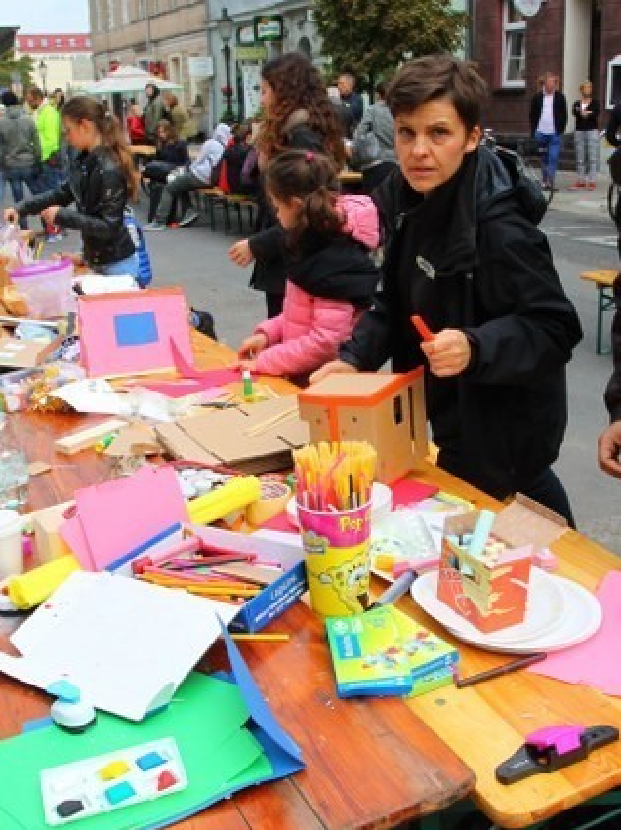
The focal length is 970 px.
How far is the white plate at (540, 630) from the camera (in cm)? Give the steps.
Edges: (419, 608), (600, 603)
True span ≈ 33.1 cm
Apparent span = √((600 − 419)² + (608 − 603)²) = 181 px
Distance = focal length × true span / apparent span = 970 × 33.1 / 181 = 177.4 cm
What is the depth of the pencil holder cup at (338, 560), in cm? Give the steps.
Edges: (333, 510), (335, 618)
True span ≈ 19.6 cm
Apparent span = √((335 − 333)² + (618 − 510)²) = 108 px
Distance = focal length × true span / apparent span = 970 × 19.6 / 108 = 176.0 cm
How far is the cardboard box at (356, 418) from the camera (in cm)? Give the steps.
Edges: (299, 415), (426, 415)
True span ≈ 30.7 cm
Apparent span = 426 − 299 = 127 px
Distance = focal length × true span / apparent span = 970 × 30.7 / 127 = 234.5 cm
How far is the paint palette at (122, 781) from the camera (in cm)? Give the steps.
Edges: (41, 800), (183, 763)
True span ≈ 21.0 cm
Apparent span = √((183 − 41)² + (800 − 763)²) = 147 px
Distance = focal length × true span / apparent span = 970 × 21.0 / 147 = 138.6 cm
